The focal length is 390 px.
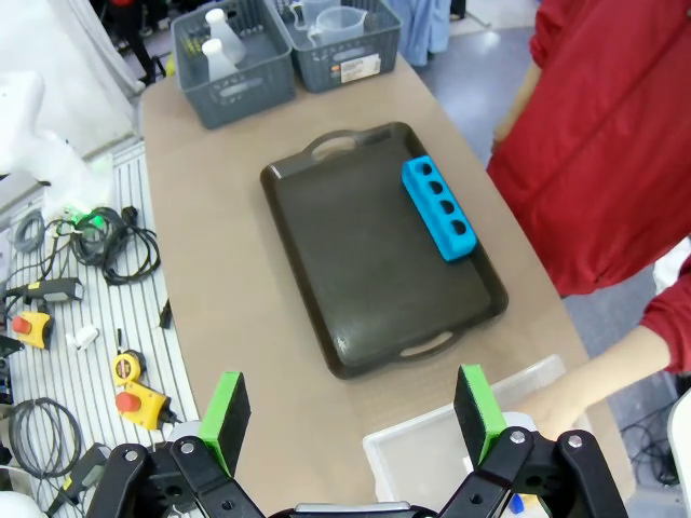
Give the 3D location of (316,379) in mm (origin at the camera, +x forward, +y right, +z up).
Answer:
(557, -43, -164)

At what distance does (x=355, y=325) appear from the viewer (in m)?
0.58

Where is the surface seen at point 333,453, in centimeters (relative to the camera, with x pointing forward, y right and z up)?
(51.6, -1.9, -26.6)

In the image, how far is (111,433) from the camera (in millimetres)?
662

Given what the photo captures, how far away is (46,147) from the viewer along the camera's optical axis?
626 mm

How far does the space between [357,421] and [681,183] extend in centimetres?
56.8

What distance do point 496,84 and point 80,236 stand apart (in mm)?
2166

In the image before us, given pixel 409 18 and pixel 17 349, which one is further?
pixel 409 18

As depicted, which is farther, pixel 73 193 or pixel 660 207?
pixel 73 193

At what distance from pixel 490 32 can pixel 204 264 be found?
2.53m

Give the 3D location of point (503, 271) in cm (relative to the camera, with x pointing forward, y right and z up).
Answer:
(60.1, 25.4, -0.7)

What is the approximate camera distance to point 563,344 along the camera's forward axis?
55.0 centimetres

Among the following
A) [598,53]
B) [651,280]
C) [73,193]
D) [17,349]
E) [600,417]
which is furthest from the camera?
[651,280]

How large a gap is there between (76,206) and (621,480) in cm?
124.0

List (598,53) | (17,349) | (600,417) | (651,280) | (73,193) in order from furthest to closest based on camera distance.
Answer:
(651,280)
(73,193)
(17,349)
(600,417)
(598,53)

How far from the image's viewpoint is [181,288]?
623 millimetres

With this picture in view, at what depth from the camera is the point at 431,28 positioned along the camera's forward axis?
1.66m

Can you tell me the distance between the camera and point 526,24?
7.380ft

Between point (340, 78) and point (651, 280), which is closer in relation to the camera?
point (340, 78)

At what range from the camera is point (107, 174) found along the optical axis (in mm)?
880

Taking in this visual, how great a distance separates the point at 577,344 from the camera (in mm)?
548

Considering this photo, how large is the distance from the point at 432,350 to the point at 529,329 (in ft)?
0.57

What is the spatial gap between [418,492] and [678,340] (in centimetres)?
40.6
